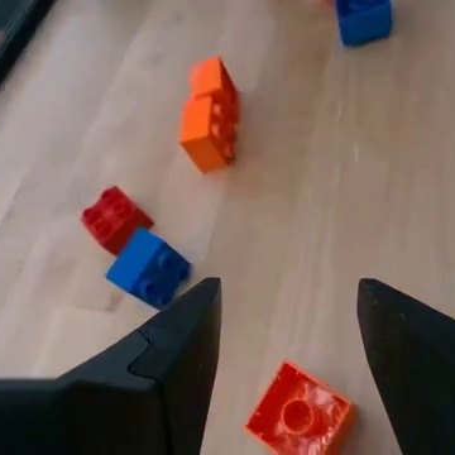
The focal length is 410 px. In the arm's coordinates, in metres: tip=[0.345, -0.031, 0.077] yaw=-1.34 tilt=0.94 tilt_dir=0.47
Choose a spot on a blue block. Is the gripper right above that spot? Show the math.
Blue block: at (148, 268)
Spot straight below the gripper: (334, 373)
Gap right in the picture ~ -0.083 m
Gap up in the picture ~ 0.051 m
Picture right, in the arm's axes = (cos(yaw), sin(yaw)) = (cos(-1.34), sin(-1.34)) = (0.229, -0.973)
Picture up, in the arm's axes = (-sin(yaw), cos(yaw)) = (0.973, 0.229)
Move = gap right * picture right + gap up * picture up = -0.083 * (0.229, -0.973) + 0.051 * (0.973, 0.229) = (0.031, 0.092) m
Target = tip + move = (0.345, -0.031) + (0.031, 0.092) = (0.376, 0.061) m
Length of the move = sqrt(0.031**2 + 0.092**2) = 0.097 m
Lined up (within 0.02 m)? 0.097 >= 0.02, so no
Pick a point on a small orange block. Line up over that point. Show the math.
Small orange block: at (298, 411)
Spot straight below the gripper: (334, 373)
Gap right in the picture ~ -0.013 m
Gap up in the picture ~ -0.017 m
Picture right, in the arm's axes = (cos(yaw), sin(yaw)) = (cos(-1.34), sin(-1.34)) = (0.229, -0.973)
Picture up, in the arm's axes = (-sin(yaw), cos(yaw)) = (0.973, 0.229)
Move = gap right * picture right + gap up * picture up = -0.013 * (0.229, -0.973) + (-0.017) * (0.973, 0.229) = (-0.020, 0.009) m
Target = tip + move = (0.345, -0.031) + (-0.020, 0.009) = (0.325, -0.022) m
Length of the move = sqrt((-0.020)**2 + 0.009**2) = 0.022 m
Lined up before moving (within 0.02 m)? 0.022 >= 0.02, so no
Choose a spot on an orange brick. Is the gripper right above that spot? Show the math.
Orange brick: at (211, 115)
Spot straight below the gripper: (334, 373)
Gap right in the picture ~ -0.053 m
Gap up in the picture ~ 0.146 m
Picture right, in the arm's axes = (cos(yaw), sin(yaw)) = (cos(-1.34), sin(-1.34)) = (0.229, -0.973)
Picture up, in the arm's axes = (-sin(yaw), cos(yaw)) = (0.973, 0.229)
Move = gap right * picture right + gap up * picture up = -0.053 * (0.229, -0.973) + 0.146 * (0.973, 0.229) = (0.130, 0.085) m
Target = tip + move = (0.345, -0.031) + (0.130, 0.085) = (0.475, 0.054) m
Length of the move = sqrt(0.130**2 + 0.085**2) = 0.155 m
Lined up (within 0.02 m)? 0.155 >= 0.02, so no
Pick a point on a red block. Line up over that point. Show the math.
Red block: at (111, 219)
Spot straight below the gripper: (334, 373)
Gap right in the picture ~ -0.121 m
Gap up in the picture ~ 0.095 m
Picture right, in the arm's axes = (cos(yaw), sin(yaw)) = (cos(-1.34), sin(-1.34)) = (0.229, -0.973)
Picture up, in the arm's axes = (-sin(yaw), cos(yaw)) = (0.973, 0.229)
Move = gap right * picture right + gap up * picture up = -0.121 * (0.229, -0.973) + 0.095 * (0.973, 0.229) = (0.065, 0.139) m
Target = tip + move = (0.345, -0.031) + (0.065, 0.139) = (0.410, 0.108) m
Length of the move = sqrt(0.065**2 + 0.139**2) = 0.153 m
Lined up before moving (within 0.02 m)? 0.153 >= 0.02, so no
